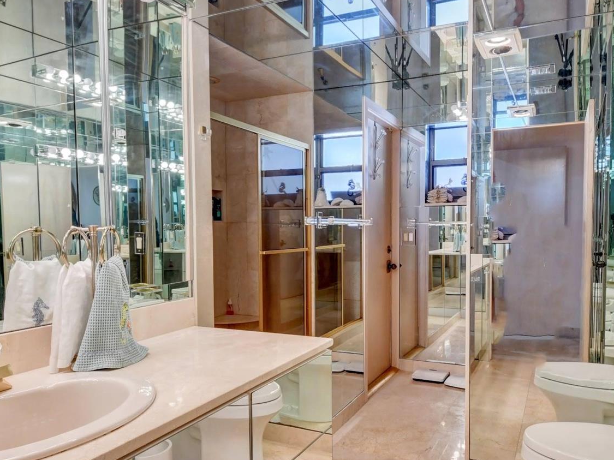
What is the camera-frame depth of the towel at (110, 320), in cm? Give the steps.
Edges: (117, 254), (88, 371)
Actual span across the view ≈ 29.5 cm
Apparent span = √((117 − 88)² + (371 − 254)²) = 121 px
Focal length ≈ 470 px
Distance from the camera = focal length × actual span / apparent span = 470 × 29.5 / 121 = 114.6 cm
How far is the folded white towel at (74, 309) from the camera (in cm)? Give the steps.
Edges: (78, 261), (63, 371)
Actual span across the view ≈ 26.3 cm
Apparent span = √((78 − 63)² + (371 − 261)²) = 111 px
Distance from the camera = focal length × actual span / apparent span = 470 × 26.3 / 111 = 111.4 cm
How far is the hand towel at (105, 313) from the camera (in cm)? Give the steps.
Edges: (114, 255), (114, 369)
Actual span across the view ≈ 28.1 cm
Apparent span = 369 − 255 = 114 px
Distance from the camera = focal length × actual span / apparent span = 470 × 28.1 / 114 = 115.9 cm
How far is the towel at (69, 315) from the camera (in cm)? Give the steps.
Edges: (77, 261), (64, 370)
Actual span across the view ≈ 26.2 cm
Apparent span = √((77 − 64)² + (370 − 261)²) = 110 px
Distance from the camera = focal length × actual span / apparent span = 470 × 26.2 / 110 = 111.9 cm
